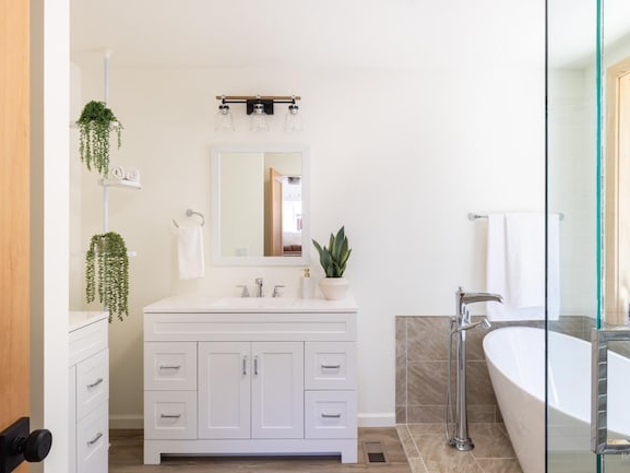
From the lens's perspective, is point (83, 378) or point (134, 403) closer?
point (83, 378)

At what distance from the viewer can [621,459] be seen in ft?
2.34

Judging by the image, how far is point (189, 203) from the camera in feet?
9.68

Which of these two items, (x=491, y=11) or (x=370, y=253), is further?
(x=370, y=253)

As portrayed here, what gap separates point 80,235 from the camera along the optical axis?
2892mm

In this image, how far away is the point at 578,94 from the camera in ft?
2.57

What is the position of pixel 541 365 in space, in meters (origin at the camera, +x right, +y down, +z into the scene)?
(1.47, 0.84, 2.69)

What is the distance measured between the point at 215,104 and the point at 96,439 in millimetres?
2209

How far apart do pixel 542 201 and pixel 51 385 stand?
3115 mm

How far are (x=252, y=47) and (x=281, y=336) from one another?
6.04 feet

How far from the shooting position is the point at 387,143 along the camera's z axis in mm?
2979

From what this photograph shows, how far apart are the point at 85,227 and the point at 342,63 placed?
216 cm

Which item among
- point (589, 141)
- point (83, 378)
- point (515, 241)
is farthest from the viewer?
point (515, 241)

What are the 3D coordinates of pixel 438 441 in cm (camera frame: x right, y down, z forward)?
(80, 133, 266)

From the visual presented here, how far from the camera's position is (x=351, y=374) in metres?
2.42

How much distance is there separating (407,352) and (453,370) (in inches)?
13.3

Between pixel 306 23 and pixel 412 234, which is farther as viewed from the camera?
pixel 412 234

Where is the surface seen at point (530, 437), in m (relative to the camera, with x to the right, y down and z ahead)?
(1.08, 1.01, 2.08)

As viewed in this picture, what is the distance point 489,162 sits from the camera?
3.01 m

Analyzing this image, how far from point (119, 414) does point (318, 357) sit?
1579 millimetres

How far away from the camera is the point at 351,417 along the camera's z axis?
2.42 meters

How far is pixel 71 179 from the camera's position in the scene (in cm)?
279

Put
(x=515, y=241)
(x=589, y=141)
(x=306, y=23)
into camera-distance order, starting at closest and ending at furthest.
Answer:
(x=589, y=141) → (x=306, y=23) → (x=515, y=241)
